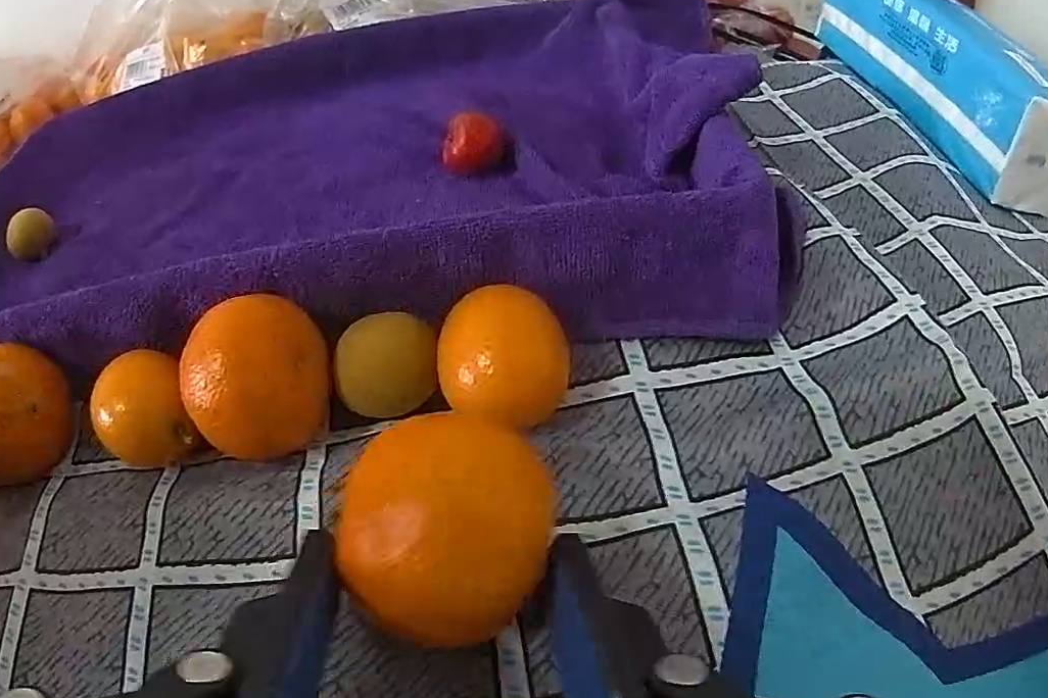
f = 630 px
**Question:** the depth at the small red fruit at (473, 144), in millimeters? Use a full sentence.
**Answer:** The depth of the small red fruit at (473, 144) is 211 millimeters.

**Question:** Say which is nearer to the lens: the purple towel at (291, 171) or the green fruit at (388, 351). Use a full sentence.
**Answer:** Of the purple towel at (291, 171) and the green fruit at (388, 351), the camera is closer to the green fruit.

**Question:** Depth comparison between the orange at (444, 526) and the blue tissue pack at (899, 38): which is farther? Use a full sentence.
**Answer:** Measured from the camera, the farther of the orange at (444, 526) and the blue tissue pack at (899, 38) is the blue tissue pack.

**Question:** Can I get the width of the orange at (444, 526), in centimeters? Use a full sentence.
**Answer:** The real-world width of the orange at (444, 526) is close to 3.6 centimeters.

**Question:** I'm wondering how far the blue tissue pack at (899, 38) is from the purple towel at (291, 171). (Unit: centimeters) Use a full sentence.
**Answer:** distance from the purple towel at (291, 171) to the blue tissue pack at (899, 38) is roughly 28.7 centimeters

